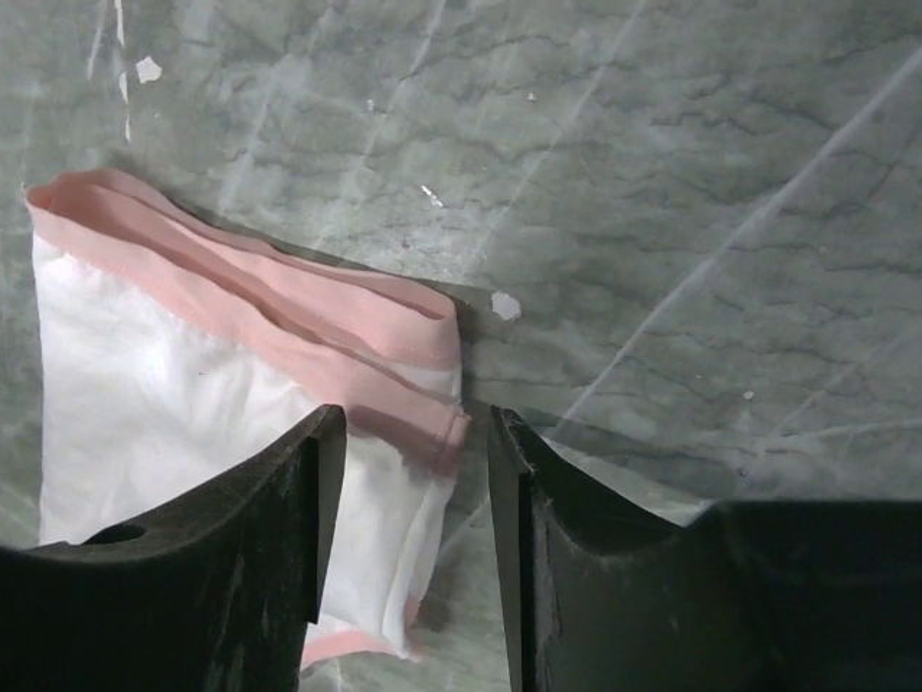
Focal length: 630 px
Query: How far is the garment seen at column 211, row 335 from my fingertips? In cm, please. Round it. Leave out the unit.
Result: 7
